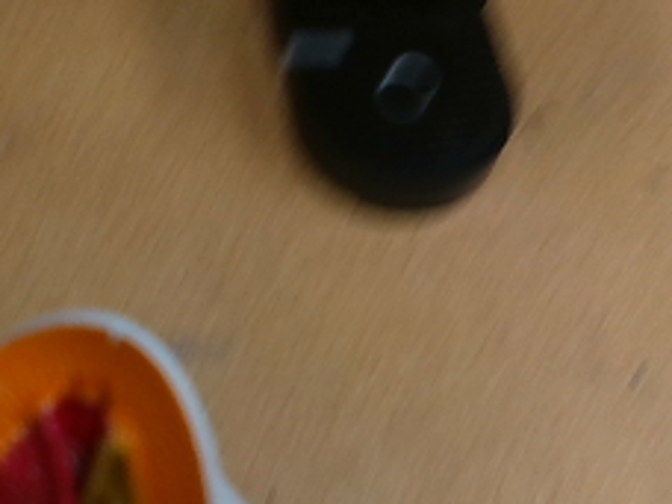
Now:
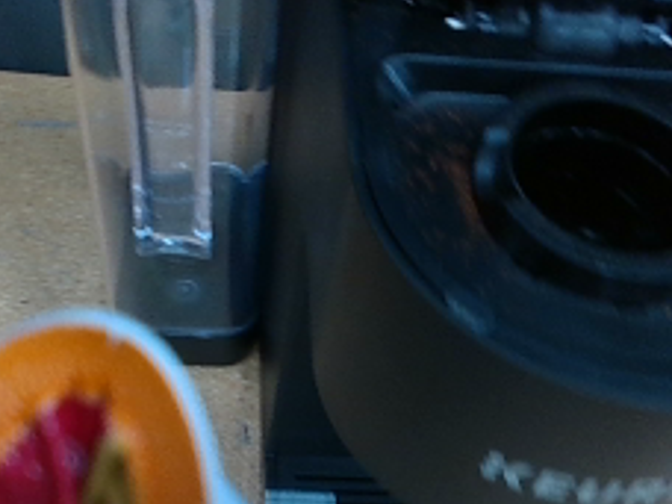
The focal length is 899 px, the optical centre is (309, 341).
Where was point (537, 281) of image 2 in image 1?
out of view
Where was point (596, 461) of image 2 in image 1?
out of view
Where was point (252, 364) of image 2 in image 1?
out of view
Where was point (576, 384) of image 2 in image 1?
out of view
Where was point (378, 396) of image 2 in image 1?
out of view
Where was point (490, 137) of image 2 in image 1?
out of view
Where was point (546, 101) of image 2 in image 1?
out of view
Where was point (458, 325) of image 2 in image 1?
out of view
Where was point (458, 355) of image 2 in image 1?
out of view
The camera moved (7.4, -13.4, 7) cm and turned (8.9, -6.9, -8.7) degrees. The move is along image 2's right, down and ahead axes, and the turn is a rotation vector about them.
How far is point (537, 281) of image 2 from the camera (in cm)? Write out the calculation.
In image 1: out of view, so can't triangulate
Estimated depth: about 19.3 cm
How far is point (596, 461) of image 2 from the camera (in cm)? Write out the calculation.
In image 1: out of view, so can't triangulate
Estimated depth: about 18.9 cm
